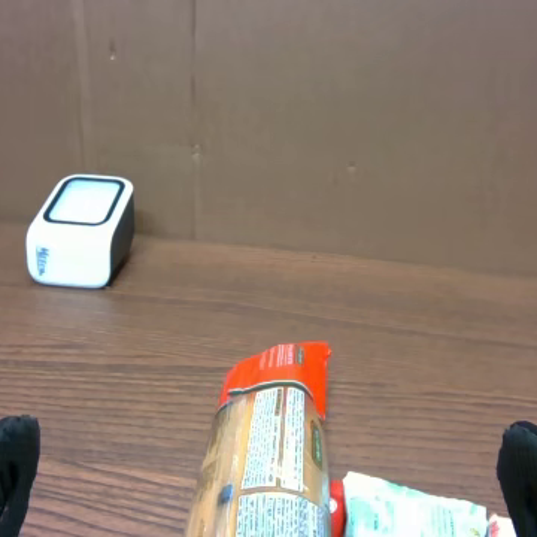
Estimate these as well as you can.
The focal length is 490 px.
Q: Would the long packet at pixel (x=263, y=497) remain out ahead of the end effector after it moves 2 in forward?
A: Yes.
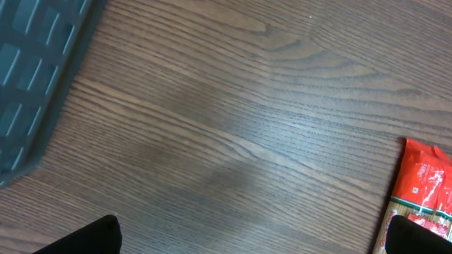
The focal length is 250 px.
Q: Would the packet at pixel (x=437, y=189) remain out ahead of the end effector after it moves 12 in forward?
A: No.
